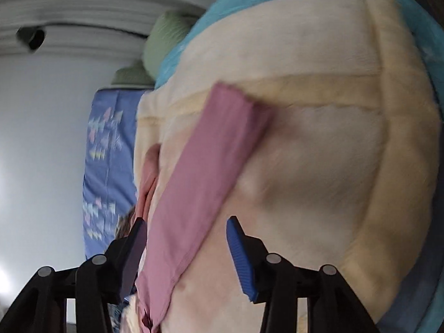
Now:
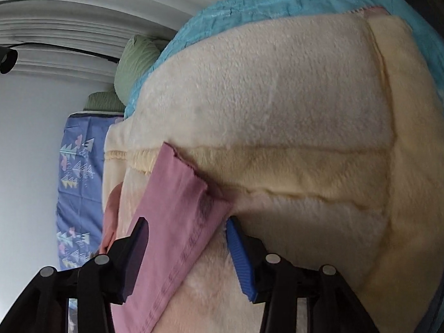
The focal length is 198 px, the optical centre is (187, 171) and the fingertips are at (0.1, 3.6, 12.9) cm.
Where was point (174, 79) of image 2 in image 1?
[218, 38]
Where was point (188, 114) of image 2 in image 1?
[235, 59]
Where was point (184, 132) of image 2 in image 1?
[233, 72]
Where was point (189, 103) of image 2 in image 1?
[235, 52]
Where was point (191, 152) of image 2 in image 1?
[239, 85]
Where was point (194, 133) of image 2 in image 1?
[241, 72]
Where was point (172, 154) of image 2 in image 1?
[223, 90]
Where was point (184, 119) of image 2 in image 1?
[232, 63]
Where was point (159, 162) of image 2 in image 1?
[211, 98]
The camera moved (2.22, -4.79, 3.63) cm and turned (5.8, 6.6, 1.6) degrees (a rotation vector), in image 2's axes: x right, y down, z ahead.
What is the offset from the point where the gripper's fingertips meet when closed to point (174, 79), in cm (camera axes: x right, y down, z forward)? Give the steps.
In image 1: (218, 38)
Lens distortion: too large to triangulate
Depth by eye ≈ 19.1 cm
Right of the camera ≈ -1.4 cm
Down from the camera ≈ -9.6 cm
Offset = (right, down, depth) − fingertips = (-1.4, -9.6, 19.1) − (0.1, 3.6, 12.9) = (-1.5, -13.2, 6.2) cm
Between the fingers? no
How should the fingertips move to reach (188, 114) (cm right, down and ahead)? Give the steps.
In image 1: (235, 59)
Lens distortion: too large to triangulate
Depth by eye ≈ 15.5 cm
Right of the camera ≈ 0.0 cm
Down from the camera ≈ -4.6 cm
Offset = (right, down, depth) − fingertips = (0.0, -4.6, 15.5) − (0.1, 3.6, 12.9) = (-0.1, -8.2, 2.6) cm
Between the fingers? no
